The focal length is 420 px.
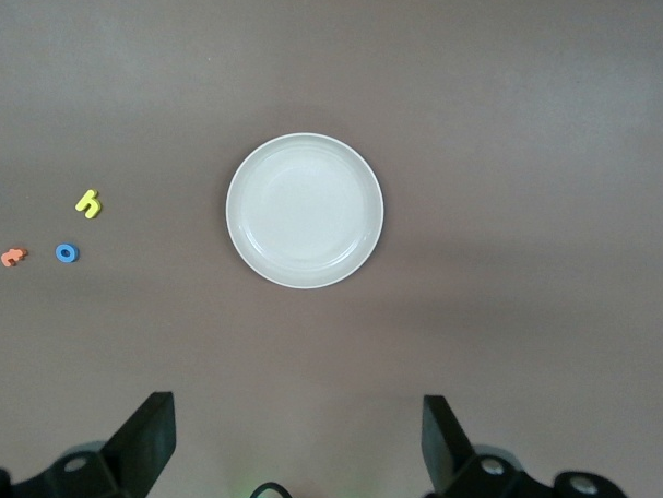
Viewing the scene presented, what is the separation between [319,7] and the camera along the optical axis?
49.6cm

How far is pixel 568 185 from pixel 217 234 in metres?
0.471

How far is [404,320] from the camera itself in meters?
0.599

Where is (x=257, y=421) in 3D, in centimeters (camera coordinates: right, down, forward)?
(-11.1, 25.8, 63.1)

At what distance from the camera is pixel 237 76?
51.1 centimetres

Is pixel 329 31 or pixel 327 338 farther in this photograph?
pixel 327 338

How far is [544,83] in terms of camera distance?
529 mm

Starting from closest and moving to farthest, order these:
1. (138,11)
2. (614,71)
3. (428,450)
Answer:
(428,450) → (138,11) → (614,71)

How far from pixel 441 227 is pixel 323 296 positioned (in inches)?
7.31

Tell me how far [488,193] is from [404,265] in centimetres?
14.6

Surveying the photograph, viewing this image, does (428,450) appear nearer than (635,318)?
Yes

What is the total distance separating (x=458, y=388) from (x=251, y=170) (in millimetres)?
432

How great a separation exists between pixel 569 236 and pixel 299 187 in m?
0.375

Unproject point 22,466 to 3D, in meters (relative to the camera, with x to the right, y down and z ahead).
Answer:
(-0.469, 0.331, 0.634)

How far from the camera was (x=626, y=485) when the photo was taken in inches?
26.76

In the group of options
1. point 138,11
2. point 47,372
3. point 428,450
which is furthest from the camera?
point 47,372

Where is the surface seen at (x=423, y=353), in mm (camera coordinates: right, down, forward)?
(133, 152, 613)

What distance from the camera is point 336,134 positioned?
53.4 centimetres

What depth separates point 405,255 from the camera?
22.70 inches

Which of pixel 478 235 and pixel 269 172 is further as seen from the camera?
pixel 478 235

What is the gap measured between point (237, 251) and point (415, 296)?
25.3cm

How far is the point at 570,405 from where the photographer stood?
642mm

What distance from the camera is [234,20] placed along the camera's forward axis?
1.625 feet
